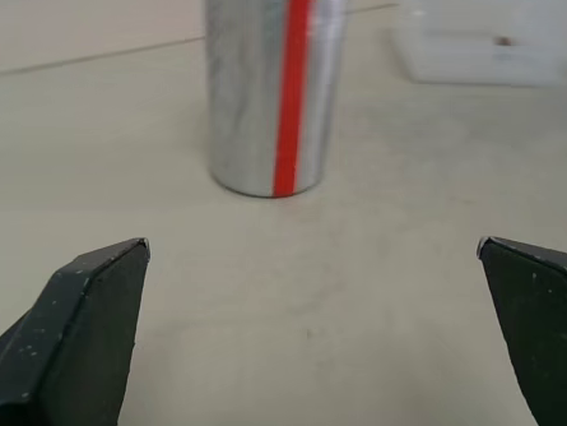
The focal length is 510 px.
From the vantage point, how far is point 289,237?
201 mm

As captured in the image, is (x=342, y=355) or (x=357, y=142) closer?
(x=342, y=355)

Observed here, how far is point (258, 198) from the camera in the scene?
22.3cm

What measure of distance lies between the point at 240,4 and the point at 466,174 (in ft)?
0.434

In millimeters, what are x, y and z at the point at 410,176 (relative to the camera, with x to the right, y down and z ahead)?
(60, -17, 239)

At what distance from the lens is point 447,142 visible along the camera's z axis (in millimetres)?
267

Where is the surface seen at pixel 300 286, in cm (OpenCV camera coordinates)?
(0.6, 2.6, 17.8)

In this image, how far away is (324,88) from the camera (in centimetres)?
20.3

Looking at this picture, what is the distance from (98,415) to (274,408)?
0.238 feet

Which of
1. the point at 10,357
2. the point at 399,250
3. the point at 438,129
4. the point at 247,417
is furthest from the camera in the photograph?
the point at 438,129

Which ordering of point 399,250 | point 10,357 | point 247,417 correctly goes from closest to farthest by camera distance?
point 10,357 → point 247,417 → point 399,250

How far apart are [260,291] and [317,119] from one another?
0.077m

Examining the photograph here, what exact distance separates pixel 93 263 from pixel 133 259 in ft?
0.041

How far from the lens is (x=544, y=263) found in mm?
83

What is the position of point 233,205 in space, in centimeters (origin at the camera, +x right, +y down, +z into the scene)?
(-2.1, -0.3, 21.8)

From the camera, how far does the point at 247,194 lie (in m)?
0.223

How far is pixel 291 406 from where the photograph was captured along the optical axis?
0.136 metres

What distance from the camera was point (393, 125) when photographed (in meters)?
0.282

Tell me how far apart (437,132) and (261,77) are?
0.409ft

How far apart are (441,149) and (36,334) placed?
23.2cm

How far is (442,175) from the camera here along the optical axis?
0.789 ft

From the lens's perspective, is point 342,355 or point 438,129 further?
point 438,129

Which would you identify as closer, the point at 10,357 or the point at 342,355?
the point at 10,357
